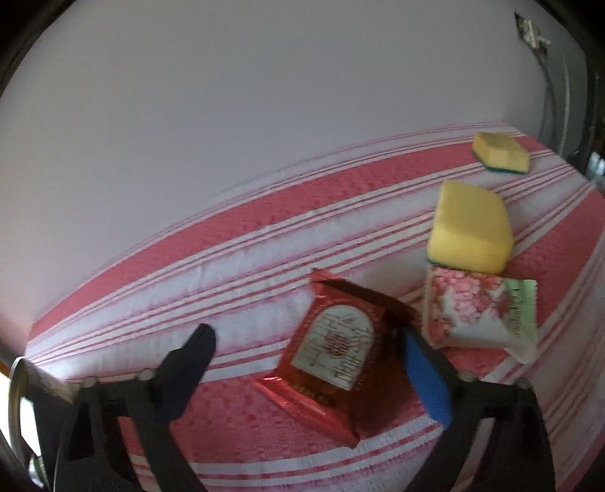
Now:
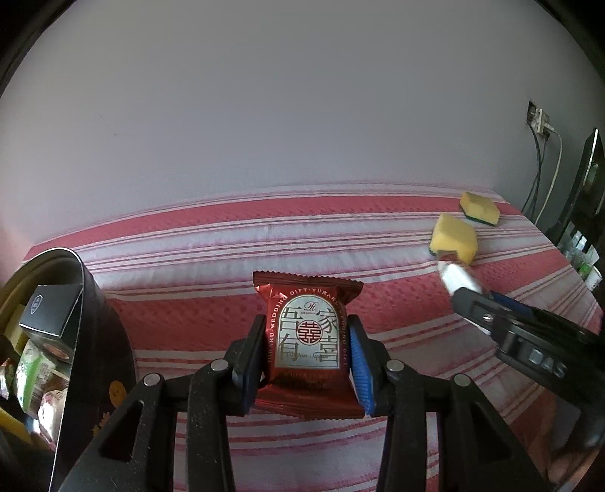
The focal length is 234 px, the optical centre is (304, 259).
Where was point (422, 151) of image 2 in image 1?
[403, 90]
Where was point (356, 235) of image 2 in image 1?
[319, 253]
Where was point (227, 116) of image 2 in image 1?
[127, 141]
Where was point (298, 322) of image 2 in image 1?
moved
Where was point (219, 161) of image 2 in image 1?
[143, 193]
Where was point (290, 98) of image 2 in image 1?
[189, 84]
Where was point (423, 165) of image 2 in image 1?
[410, 109]
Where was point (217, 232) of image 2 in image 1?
[152, 289]
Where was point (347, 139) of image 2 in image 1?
[288, 104]
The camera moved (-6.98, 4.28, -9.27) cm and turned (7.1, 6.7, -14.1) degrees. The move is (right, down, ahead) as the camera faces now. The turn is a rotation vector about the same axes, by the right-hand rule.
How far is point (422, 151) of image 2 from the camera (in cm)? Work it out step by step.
Match in image 1: (403, 90)
Lens distortion: too large to triangulate
Estimated depth ≈ 34.9 cm
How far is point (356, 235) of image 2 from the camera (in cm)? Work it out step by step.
Match in image 1: (319, 253)
Lens distortion: small
Without the rotation = (319, 253) rotated by (-7.1, -6.7, 14.1) degrees = (289, 282)
Shift in x = 289 − 356 = -67 px
Pixels from centre = 289 − 304 = -15 px
Depth = (focal length × move right − pixels from centre × move ahead) ÷ shift = (234 × (-6.98) − (-15) × (-9.27)) ÷ (-67) = (-1633.32 − 139.05) ÷ (-67) = -1772.37 ÷ (-67) = 26.5 cm
